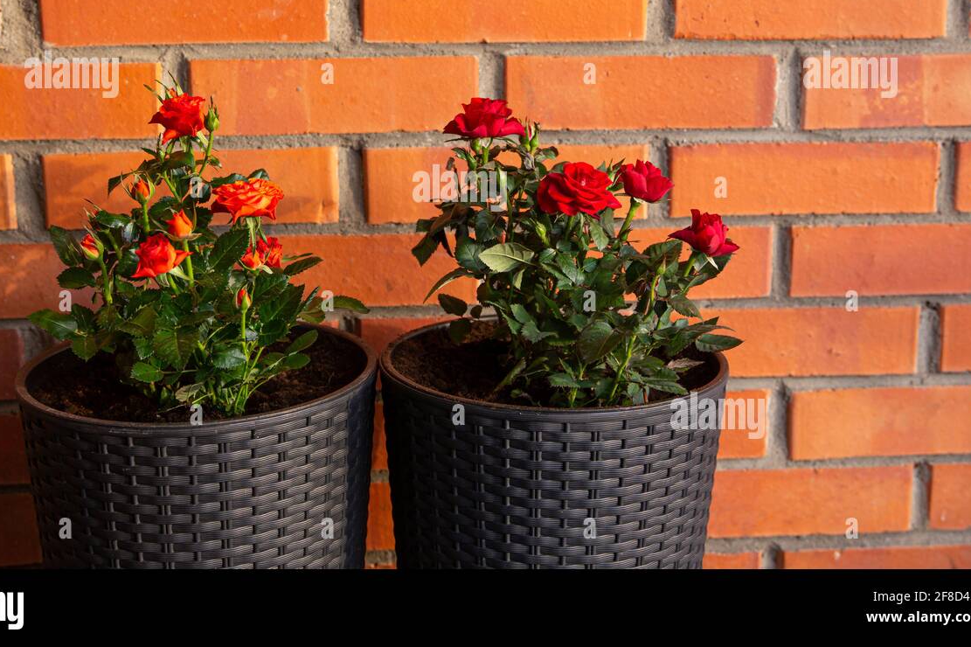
<question>please estimate depth for the surface at x=628, y=121
[feet]</question>
<answer>5</answer>
<question>Depth to the miniature rose plant at x=188, y=274, please. [feet]</question>
<answer>4</answer>
<question>Tell me if the orange brick at x=280, y=167 is nearer to the camera than 2 ft.</question>
<answer>no</answer>
<question>Checking: how far is the miniature rose plant at x=188, y=274 from the surface at x=744, y=497 in feet?</question>
<answer>2</answer>
<question>How far off is the red rose at x=485, y=121 from whoever took this picture in feet?</question>
<answer>4</answer>
<question>How far does the flower pot at x=202, y=481 lie from the point of view of this shot in feet?</question>
<answer>4</answer>
